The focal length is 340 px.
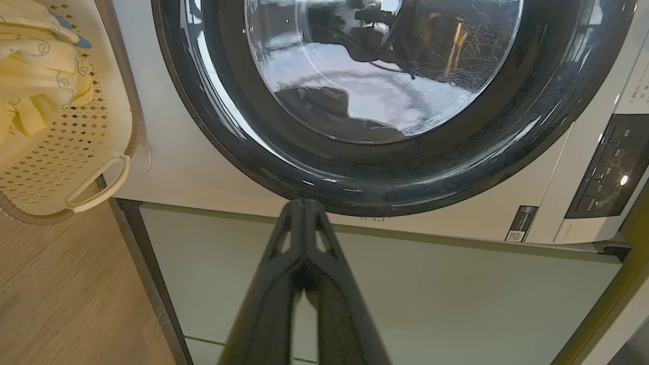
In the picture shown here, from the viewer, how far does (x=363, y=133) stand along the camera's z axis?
1.458 feet

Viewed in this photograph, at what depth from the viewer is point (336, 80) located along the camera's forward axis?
0.418 meters

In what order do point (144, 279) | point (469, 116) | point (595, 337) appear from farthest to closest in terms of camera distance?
1. point (144, 279)
2. point (595, 337)
3. point (469, 116)

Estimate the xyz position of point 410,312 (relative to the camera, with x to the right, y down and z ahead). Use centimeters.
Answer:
(14.9, 22.7, 61.0)

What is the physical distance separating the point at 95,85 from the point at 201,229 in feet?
0.938

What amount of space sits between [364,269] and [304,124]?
10.69 inches

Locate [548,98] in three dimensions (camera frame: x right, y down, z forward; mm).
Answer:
(226, -85, 343)

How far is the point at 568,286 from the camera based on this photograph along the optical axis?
514 millimetres

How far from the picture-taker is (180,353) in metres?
0.937

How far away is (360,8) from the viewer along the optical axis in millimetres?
374

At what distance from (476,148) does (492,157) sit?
20 millimetres

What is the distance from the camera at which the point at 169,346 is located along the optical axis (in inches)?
35.76

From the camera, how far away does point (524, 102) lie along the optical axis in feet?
1.183

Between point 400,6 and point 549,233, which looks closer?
point 400,6

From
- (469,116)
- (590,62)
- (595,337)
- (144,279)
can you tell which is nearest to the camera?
(590,62)

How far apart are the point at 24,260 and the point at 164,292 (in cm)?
31.2

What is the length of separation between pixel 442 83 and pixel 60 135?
1.698 feet

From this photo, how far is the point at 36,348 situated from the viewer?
0.498 metres

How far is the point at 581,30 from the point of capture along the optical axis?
11.98 inches

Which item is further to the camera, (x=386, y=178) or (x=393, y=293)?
(x=393, y=293)

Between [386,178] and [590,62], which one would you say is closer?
[590,62]

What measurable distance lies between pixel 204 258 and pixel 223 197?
0.167 metres

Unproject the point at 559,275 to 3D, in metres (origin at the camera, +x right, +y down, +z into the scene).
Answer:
(0.339, 0.135, 0.506)
